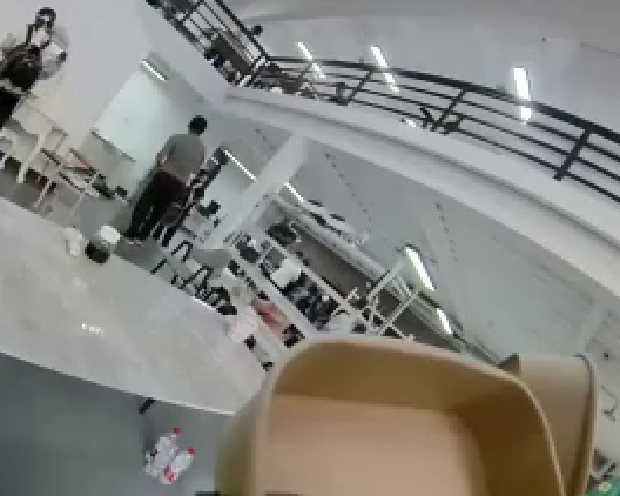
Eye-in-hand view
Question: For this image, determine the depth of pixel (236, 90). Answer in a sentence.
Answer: From where the picture was taken, pixel (236, 90) is about 222.1 in away.

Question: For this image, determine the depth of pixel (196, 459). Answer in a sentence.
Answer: From where the picture was taken, pixel (196, 459) is about 58.9 in away.

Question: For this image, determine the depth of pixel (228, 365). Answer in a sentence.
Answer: From where the picture was taken, pixel (228, 365) is about 41.1 in away.

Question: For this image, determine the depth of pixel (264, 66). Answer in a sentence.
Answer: From where the picture was taken, pixel (264, 66) is about 234.7 in away.

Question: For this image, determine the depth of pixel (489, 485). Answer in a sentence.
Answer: From where the picture was taken, pixel (489, 485) is about 6.3 in away.

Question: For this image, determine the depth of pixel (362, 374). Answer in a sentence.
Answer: From where the picture was taken, pixel (362, 374) is about 5.7 in away.

